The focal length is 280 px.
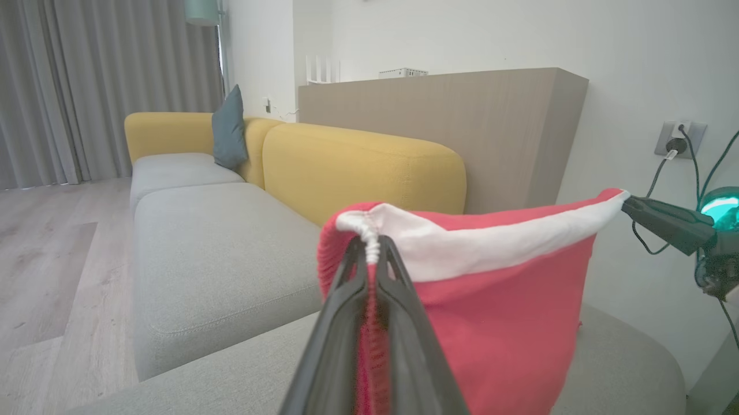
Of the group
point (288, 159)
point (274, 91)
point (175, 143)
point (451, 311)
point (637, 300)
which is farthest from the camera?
point (175, 143)

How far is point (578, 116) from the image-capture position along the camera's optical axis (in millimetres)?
838

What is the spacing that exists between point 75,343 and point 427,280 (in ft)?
4.286

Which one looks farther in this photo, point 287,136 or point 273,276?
point 287,136

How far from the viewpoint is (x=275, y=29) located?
6.088ft

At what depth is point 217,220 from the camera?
966mm

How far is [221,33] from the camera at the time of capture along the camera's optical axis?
2.888 m

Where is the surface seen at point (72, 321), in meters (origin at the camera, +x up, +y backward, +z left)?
(-0.366, -0.961, 1.072)

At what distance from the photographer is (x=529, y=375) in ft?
0.396

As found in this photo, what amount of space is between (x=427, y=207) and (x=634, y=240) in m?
0.623

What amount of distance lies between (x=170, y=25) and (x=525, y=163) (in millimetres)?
3582

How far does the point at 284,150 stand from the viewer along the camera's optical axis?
131.0 cm

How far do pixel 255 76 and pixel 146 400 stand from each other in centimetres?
247.3

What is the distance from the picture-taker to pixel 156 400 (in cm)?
37.2

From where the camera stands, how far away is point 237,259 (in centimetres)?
74.1

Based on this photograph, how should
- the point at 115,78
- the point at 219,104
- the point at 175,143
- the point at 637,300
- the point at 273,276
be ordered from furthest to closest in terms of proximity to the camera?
1. the point at 219,104
2. the point at 115,78
3. the point at 175,143
4. the point at 637,300
5. the point at 273,276

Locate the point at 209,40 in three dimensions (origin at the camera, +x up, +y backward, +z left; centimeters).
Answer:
(194.2, -294.6, 171.2)

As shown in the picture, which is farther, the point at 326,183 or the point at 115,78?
the point at 115,78

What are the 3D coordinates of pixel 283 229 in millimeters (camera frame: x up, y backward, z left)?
(-31, -954, 289)

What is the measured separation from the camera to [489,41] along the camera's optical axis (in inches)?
40.82

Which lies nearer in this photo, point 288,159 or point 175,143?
point 288,159

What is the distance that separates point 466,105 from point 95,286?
1638 mm

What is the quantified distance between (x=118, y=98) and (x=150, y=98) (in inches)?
10.48
